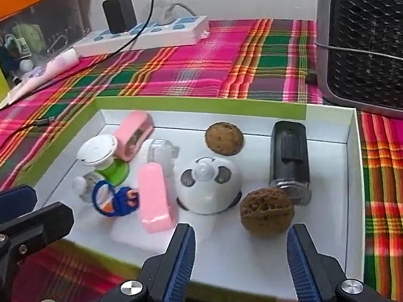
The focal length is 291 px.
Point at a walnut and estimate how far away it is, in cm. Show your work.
Position in the image: (266, 210)
Edge pixels: (240, 216), (294, 209)
Size in pixels = √((294 - 240)² + (216 - 209)²) = 54 px
Physical size ≈ 3.1 cm
Depth = focal length × physical size / size in pixels = 291 × 3.1 / 54 = 16.7 cm
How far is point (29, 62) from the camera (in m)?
0.48
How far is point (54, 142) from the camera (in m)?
0.22
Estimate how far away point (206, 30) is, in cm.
45.2
